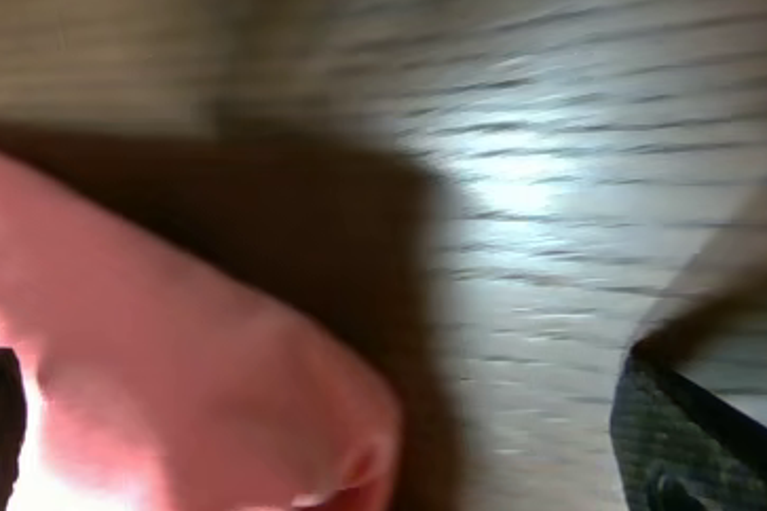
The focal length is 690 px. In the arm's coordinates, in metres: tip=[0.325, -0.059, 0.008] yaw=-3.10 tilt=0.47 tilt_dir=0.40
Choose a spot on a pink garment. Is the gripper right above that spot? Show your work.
Pink garment: at (214, 423)
Going straight down, the gripper lands at: (372, 313)
Error right in the picture ≈ -0.015 m
Error up in the picture ≈ -0.008 m
Picture right, in the arm's axes = (cos(yaw), sin(yaw)) = (cos(-3.10), sin(-3.10)) = (-0.999, -0.042)
Picture up, in the arm's axes = (-sin(yaw), cos(yaw)) = (0.042, -0.999)
Move = error right × picture right + error up × picture up = -0.015 × (-0.999, -0.042) + (-0.008) × (0.042, -0.999) = (0.015, 0.009) m
Goal = tip + move = (0.325, -0.059) + (0.015, 0.009) = (0.340, -0.050) m
Length of the move = √(0.015² + 0.009²) = 0.017 m
Lined up (within 0.02 m)? 0.017 < 0.02, so yes
